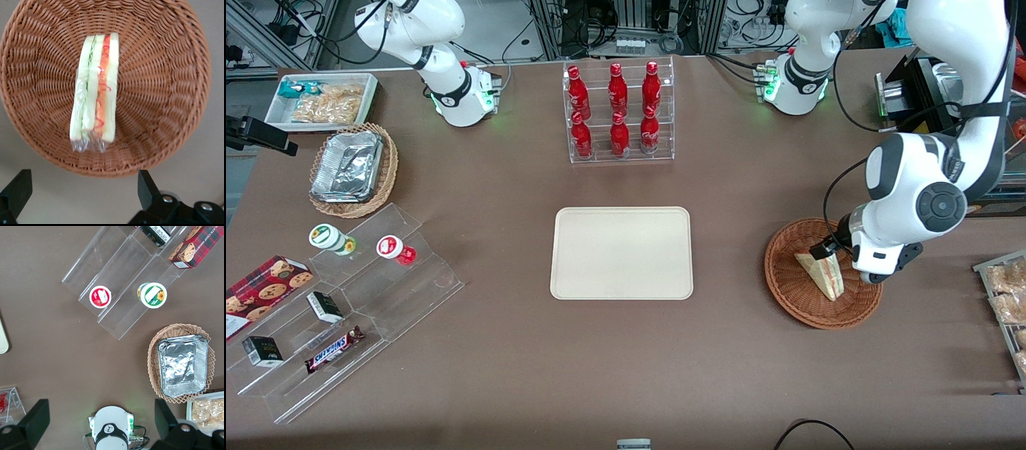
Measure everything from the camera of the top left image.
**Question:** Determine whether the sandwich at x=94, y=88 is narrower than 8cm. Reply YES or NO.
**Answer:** YES

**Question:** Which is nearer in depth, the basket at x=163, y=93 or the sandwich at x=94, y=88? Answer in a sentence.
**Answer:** Of the basket at x=163, y=93 and the sandwich at x=94, y=88, the shallower in depth is the sandwich.

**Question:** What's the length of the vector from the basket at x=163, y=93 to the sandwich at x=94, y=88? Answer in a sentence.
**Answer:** The actual distance between the basket at x=163, y=93 and the sandwich at x=94, y=88 is close to 129mm.

